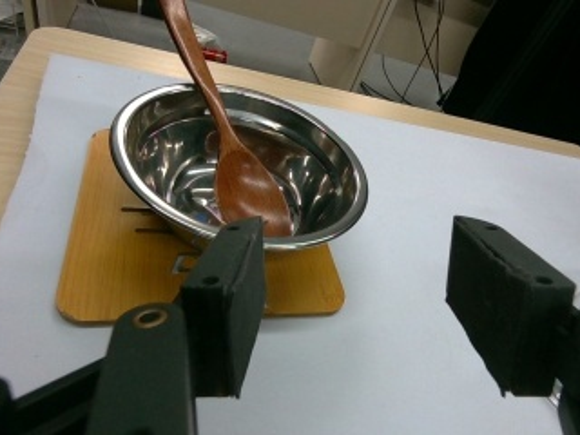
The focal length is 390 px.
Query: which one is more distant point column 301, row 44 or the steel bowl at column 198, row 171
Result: Point column 301, row 44.
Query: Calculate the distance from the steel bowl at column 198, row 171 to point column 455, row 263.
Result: 19.0 cm.
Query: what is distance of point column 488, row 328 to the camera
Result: 7.9 cm.
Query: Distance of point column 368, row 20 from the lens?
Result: 161.9 cm.
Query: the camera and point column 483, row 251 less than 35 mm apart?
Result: No.
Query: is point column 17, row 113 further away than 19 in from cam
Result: No.
